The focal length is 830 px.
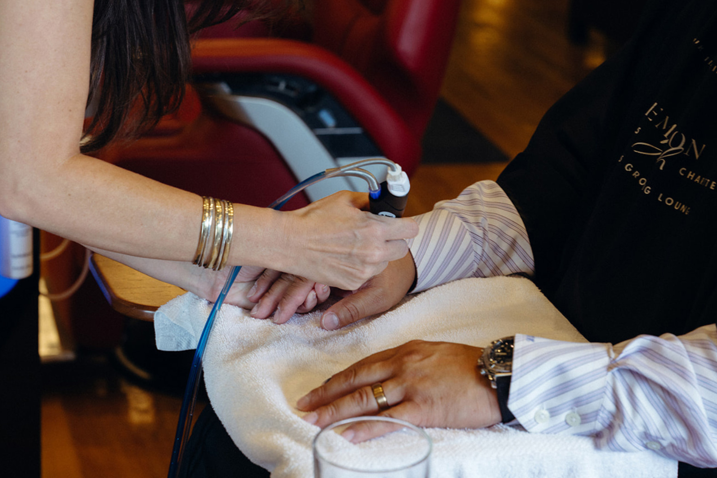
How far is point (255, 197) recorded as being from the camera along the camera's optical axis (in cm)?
225

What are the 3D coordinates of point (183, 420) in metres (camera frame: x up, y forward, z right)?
(-0.22, 1.01, -0.21)

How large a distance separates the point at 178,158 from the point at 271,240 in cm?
127

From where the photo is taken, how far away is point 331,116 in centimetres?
221

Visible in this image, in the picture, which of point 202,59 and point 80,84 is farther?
point 202,59

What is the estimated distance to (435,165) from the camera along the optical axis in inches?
148

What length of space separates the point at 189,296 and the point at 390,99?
1448 millimetres

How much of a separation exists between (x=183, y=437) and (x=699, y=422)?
0.60 m

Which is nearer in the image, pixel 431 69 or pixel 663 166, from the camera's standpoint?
pixel 663 166

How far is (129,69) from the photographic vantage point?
3.53 ft

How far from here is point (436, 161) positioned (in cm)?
379

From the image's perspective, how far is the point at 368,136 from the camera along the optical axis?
7.47 feet

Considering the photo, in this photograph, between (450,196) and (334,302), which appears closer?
(334,302)

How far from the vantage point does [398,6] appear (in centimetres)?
224

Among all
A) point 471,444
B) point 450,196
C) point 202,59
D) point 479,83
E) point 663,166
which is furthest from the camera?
point 479,83

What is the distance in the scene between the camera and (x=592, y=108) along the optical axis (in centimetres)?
125

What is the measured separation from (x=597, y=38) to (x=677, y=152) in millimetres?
4697

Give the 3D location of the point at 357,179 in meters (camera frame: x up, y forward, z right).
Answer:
(0.15, 2.16, 0.00)

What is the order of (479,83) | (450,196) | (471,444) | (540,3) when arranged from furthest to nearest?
(540,3) → (479,83) → (450,196) → (471,444)

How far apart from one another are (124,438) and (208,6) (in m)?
1.30

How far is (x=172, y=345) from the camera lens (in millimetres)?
1118

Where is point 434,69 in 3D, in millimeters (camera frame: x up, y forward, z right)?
(477, 2339, 214)

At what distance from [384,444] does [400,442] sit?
2 centimetres
